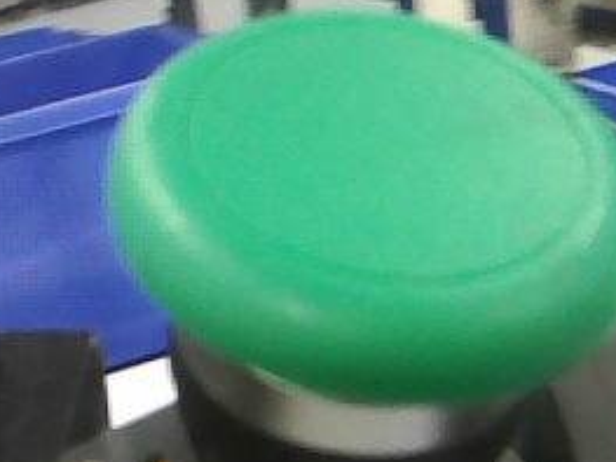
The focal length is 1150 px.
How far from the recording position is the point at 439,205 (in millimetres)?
75

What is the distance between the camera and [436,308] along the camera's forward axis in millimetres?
69

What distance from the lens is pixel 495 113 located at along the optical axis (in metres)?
0.082

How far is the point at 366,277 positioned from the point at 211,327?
0.010m

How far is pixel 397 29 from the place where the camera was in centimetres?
8.9

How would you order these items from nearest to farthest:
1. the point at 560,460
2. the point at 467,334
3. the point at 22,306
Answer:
the point at 467,334
the point at 560,460
the point at 22,306

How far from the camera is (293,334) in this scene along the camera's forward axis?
6.9 cm

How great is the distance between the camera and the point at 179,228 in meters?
0.073

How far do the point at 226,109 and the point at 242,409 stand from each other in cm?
2.1

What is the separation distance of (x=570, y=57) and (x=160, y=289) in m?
0.773

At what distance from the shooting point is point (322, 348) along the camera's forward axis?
0.069m

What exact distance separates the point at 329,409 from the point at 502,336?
0.014 metres

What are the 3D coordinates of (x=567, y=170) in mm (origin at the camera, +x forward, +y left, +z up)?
(78, -17, 4)

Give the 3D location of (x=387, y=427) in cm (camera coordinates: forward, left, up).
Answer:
(7.9, -0.5, -1.3)

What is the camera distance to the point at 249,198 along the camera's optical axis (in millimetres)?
74

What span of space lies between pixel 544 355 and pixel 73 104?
61.9 cm

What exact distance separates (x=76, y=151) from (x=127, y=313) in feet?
0.353

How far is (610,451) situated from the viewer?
9.3 centimetres

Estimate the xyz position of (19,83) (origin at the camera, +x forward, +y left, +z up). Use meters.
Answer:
(0.985, 0.247, 0.126)

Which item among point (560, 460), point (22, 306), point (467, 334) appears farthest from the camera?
point (22, 306)

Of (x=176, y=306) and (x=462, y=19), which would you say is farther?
(x=462, y=19)
